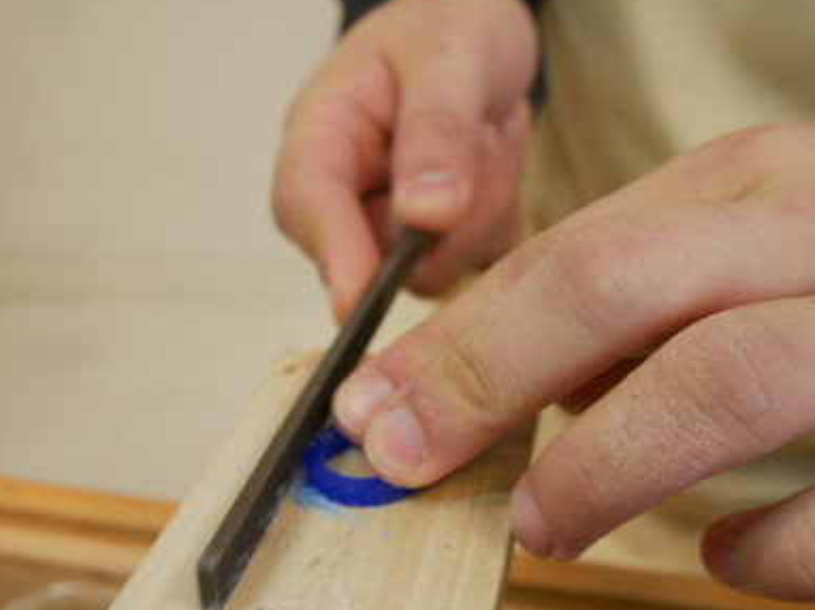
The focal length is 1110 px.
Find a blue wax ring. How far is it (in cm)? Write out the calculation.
Position in the image: (344, 483)
Edges: (306, 446), (387, 504)
Size in pixels = √((387 − 306)² + (504 − 446)²) = 100 px
Actual size ≈ 2.0 cm
Distance = focal length × actual size ÷ size in pixels = 1110 × 2.0 ÷ 100 = 22.2 cm
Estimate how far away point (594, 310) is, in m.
0.205
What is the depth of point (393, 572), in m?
0.207
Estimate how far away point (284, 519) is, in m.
0.218
